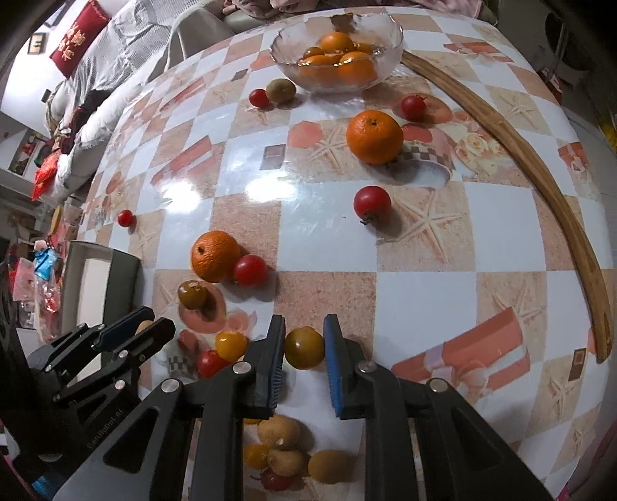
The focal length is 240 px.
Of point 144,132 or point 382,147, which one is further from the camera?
point 144,132

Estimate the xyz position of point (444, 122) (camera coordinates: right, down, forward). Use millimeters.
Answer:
(113, -112, 140)

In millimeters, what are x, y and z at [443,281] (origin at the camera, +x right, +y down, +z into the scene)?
(84, 11, 124)

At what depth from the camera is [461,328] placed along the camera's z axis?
115 millimetres

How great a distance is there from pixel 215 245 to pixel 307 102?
153mm

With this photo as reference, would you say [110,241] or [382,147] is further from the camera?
[110,241]

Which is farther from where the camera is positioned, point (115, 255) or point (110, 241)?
point (110, 241)

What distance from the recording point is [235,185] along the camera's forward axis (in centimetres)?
18.5

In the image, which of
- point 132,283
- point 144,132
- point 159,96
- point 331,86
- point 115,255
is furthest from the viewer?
point 159,96

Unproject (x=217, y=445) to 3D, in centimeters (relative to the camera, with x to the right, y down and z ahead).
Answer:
(-2.2, 4.6, 4.4)

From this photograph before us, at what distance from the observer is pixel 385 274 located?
137 millimetres

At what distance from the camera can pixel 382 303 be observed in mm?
134

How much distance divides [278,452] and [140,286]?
20.0cm

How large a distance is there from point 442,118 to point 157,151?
32.3 centimetres

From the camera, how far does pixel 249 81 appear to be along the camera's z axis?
0.217m

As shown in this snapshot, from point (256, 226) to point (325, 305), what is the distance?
76 millimetres

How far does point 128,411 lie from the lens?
0.074 m

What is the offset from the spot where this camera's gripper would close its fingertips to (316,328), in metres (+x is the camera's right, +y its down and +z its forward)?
(0.007, 0.004, 0.014)

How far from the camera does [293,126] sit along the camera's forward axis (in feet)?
0.590

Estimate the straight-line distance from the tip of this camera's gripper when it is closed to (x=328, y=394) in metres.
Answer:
0.048

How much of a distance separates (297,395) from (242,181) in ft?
0.550

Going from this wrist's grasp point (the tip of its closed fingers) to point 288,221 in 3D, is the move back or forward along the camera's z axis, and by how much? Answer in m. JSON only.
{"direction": "forward", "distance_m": 0.034}

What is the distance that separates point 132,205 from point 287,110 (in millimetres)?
220

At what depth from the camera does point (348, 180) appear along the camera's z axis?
0.509ft

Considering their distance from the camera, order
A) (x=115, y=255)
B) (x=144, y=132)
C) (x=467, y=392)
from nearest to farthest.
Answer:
1. (x=467, y=392)
2. (x=115, y=255)
3. (x=144, y=132)

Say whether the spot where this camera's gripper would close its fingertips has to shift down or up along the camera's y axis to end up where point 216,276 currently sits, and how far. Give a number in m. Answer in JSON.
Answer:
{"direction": "up", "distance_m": 0.027}

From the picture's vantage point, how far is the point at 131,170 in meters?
0.261
